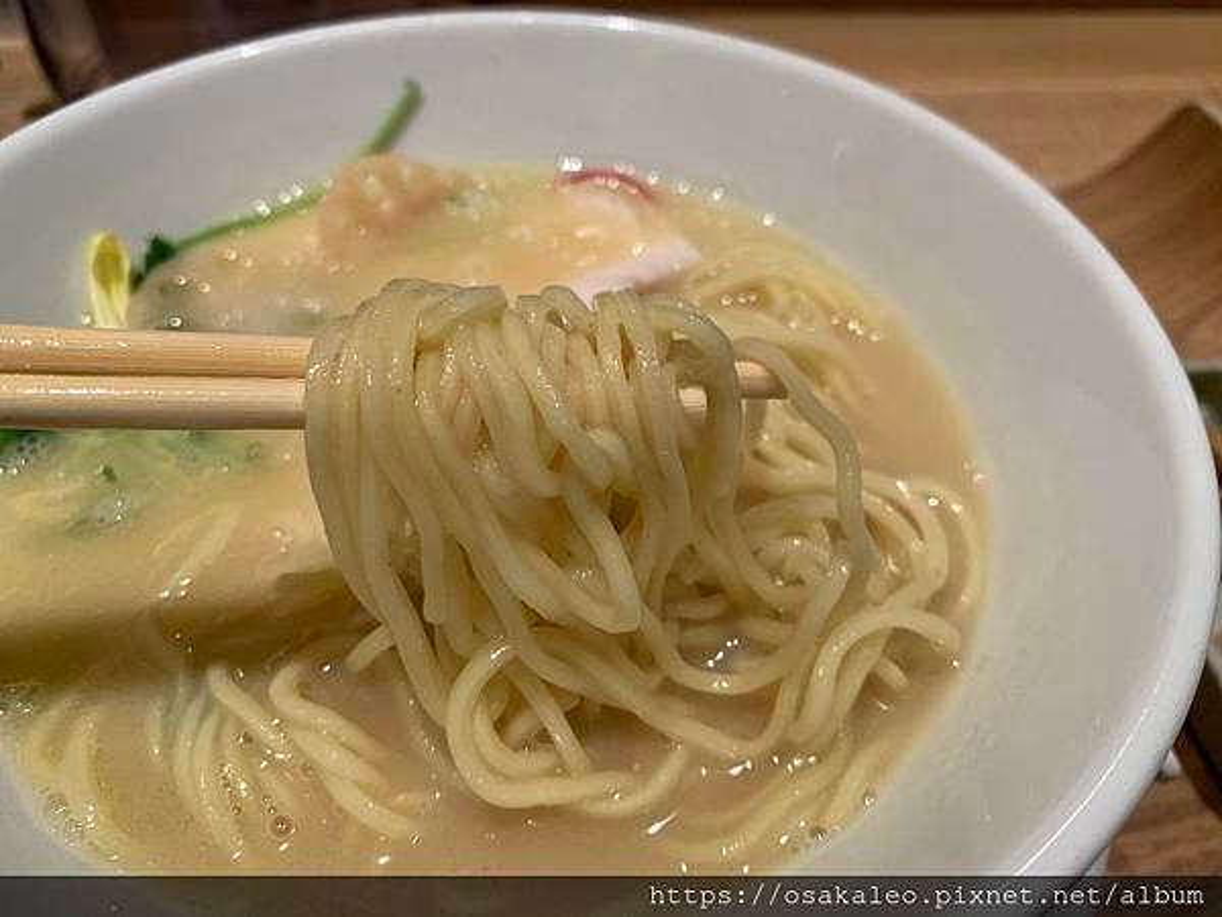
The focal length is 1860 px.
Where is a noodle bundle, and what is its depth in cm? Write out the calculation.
Location: (552, 587)
Edges: (23, 742), (943, 490)
Span in the image = sqrt((943 - 23)^2 + (742 - 490)^2) = 954 px
Real span: about 13.1 cm
Distance from the camera = focal length * real span / span in the image = 1860 * 13.1 / 954 = 25.5 cm
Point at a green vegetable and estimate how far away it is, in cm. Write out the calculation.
Location: (292, 204)
Edges: (133, 282), (422, 100)
Span in the image = sqrt((422 - 133)^2 + (282 - 100)^2) = 342 px
Real span: about 6.2 cm
Distance from the camera = focal length * real span / span in the image = 1860 * 6.2 / 342 = 33.7 cm
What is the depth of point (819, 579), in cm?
26.5
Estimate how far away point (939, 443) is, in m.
0.30
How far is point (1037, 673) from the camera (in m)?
0.26
